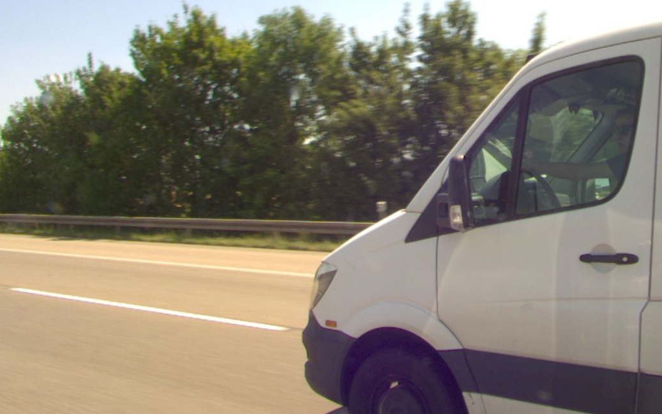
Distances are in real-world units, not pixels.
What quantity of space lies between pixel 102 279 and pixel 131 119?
55.7 ft

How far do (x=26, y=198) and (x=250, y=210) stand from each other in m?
16.8

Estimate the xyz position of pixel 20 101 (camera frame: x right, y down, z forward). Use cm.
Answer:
(-1580, -533, 3587)

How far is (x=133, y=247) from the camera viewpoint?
2007 cm

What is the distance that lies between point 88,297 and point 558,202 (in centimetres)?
867

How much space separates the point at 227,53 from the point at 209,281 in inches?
643

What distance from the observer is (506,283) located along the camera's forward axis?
294cm

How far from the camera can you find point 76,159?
30.2 metres

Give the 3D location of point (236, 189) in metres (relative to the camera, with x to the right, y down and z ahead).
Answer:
(-3.47, -0.67, 25.05)

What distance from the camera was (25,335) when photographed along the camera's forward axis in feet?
24.8

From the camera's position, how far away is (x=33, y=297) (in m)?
10.2

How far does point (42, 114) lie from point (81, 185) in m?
8.56

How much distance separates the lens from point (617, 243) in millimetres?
2565

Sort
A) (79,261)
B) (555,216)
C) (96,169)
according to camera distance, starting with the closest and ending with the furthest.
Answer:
1. (555,216)
2. (79,261)
3. (96,169)

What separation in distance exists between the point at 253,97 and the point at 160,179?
650 cm

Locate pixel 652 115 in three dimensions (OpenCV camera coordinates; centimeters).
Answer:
(141, -38, 257)

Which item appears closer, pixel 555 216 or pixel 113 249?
pixel 555 216

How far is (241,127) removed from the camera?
2662 centimetres

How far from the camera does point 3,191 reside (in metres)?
36.3

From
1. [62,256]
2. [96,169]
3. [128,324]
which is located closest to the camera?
[128,324]

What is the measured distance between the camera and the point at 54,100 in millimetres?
34610

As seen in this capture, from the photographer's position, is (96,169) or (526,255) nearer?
(526,255)

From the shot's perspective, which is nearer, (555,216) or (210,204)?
(555,216)
